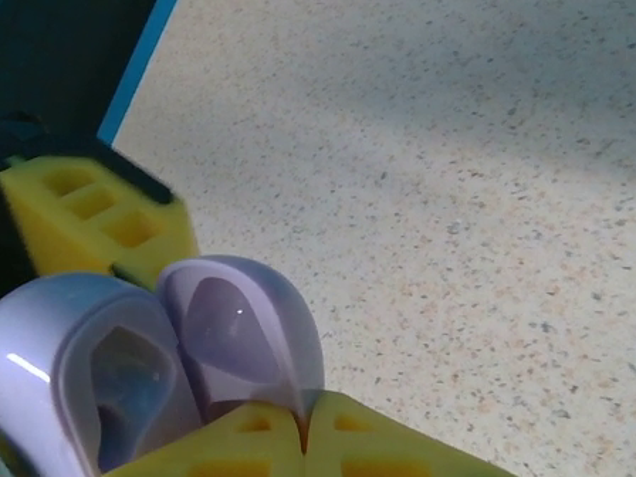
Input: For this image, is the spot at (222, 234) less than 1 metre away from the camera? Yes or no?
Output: Yes
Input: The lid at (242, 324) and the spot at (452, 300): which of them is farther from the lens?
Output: The spot at (452, 300)
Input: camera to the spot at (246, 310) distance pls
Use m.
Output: Approximately 0.081 metres
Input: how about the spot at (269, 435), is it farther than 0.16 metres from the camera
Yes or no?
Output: No
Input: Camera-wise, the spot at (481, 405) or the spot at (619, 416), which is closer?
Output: The spot at (619, 416)
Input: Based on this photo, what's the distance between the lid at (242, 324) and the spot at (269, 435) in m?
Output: Approximately 0.016 metres
